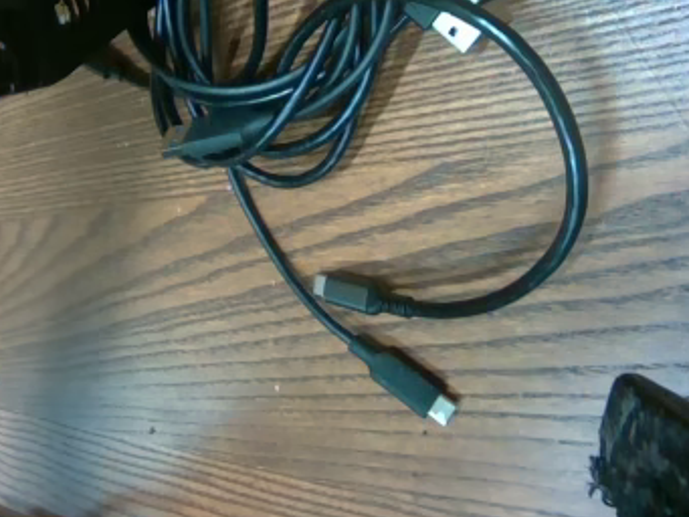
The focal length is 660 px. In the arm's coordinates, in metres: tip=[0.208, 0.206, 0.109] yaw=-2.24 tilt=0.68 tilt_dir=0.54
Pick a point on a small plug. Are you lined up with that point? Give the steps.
Small plug: at (403, 378)
Going straight down, the gripper lands at: (537, 220)
Error right in the image ≈ -0.038 m
Error up in the image ≈ -0.061 m
Image right, in the arm's axes = (cos(yaw), sin(yaw)) = (cos(-2.24), sin(-2.24)) = (-0.620, -0.784)
Image up, in the arm's axes = (-sin(yaw), cos(yaw)) = (0.784, -0.620)
Move = error right * image right + error up * image up = -0.038 * (-0.620, -0.784) + (-0.061) * (0.784, -0.620) = (-0.024, 0.068) m
Goal = tip + move = (0.208, 0.206) + (-0.024, 0.068) = (0.184, 0.274) m
Distance to move = sqrt((-0.024)^2 + 0.068^2) = 0.072 m
Lined up (within 0.02 m)? 0.072 >= 0.02, so no
